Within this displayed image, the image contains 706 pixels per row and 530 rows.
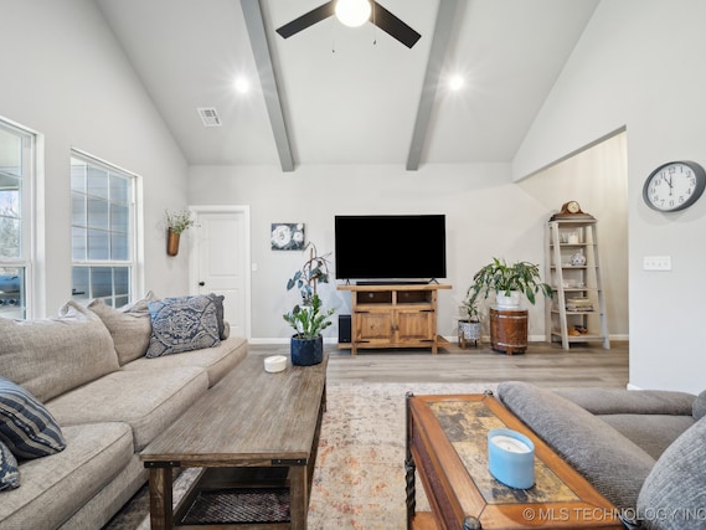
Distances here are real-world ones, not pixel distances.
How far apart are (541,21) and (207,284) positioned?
4.98 meters

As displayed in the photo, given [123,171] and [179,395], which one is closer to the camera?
[179,395]

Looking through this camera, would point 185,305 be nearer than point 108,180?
Yes

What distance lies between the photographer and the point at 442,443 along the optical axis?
3.26ft

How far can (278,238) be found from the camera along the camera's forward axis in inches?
174

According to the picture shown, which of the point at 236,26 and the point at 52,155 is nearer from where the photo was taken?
the point at 52,155

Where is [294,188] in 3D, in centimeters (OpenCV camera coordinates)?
(-85, -111, 446)

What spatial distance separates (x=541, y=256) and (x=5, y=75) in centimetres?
573

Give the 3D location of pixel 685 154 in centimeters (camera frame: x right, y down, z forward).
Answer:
(234, -78, 219)

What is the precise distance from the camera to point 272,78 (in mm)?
3281

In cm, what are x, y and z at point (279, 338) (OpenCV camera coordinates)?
(-107, 107, 447)

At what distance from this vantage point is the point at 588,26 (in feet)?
9.93

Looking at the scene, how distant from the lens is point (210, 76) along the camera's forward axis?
338 cm

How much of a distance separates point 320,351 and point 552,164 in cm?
349

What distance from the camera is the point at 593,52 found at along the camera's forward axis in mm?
2954

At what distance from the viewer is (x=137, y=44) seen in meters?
3.09

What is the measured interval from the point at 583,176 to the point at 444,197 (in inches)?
80.8

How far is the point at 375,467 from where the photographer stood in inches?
68.1

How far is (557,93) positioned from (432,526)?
4203 mm

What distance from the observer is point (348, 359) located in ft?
12.2

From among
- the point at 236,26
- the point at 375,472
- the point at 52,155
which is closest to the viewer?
the point at 375,472

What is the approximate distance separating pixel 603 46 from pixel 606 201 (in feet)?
7.98

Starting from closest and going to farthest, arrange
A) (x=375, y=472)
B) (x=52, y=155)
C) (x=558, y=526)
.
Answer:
(x=558, y=526) → (x=375, y=472) → (x=52, y=155)
